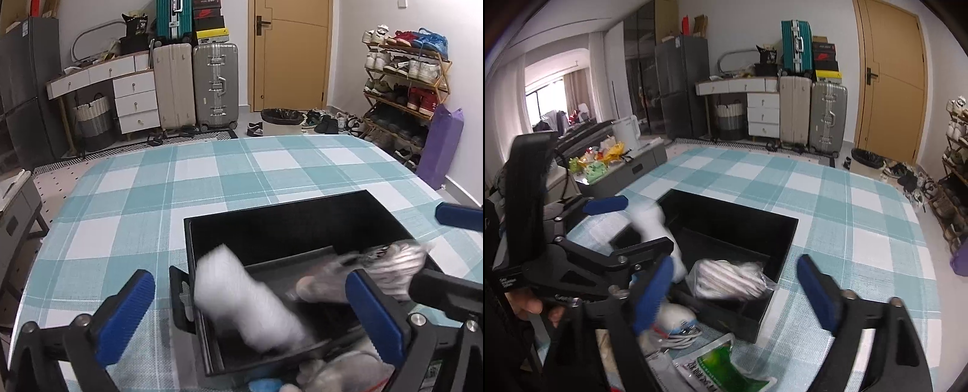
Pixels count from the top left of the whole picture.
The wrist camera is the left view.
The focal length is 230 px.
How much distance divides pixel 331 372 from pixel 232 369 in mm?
58

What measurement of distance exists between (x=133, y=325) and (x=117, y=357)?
19 millimetres

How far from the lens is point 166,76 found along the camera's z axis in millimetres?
1484

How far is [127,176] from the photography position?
37.7 centimetres

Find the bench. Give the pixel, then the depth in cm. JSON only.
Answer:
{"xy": [215, 174], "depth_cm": 37.4}

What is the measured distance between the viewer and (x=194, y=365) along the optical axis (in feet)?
0.450

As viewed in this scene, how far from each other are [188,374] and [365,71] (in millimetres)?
2319

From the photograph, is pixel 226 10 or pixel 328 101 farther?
pixel 328 101

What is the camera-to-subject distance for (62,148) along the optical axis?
1.619m

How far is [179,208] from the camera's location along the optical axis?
0.299 metres

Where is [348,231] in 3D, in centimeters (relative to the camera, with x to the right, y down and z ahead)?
(11.2, 3.7, 21.9)

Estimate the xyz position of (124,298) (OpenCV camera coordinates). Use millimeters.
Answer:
(-51, 43, 81)

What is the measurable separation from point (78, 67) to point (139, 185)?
5.797 feet

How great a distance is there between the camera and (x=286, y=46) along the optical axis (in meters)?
1.904

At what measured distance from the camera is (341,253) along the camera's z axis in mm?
226

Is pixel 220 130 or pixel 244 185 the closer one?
pixel 244 185

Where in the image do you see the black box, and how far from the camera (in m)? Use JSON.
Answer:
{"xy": [289, 218], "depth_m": 0.192}

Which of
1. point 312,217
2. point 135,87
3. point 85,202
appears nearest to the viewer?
point 312,217

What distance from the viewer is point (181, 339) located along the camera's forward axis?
0.156 m
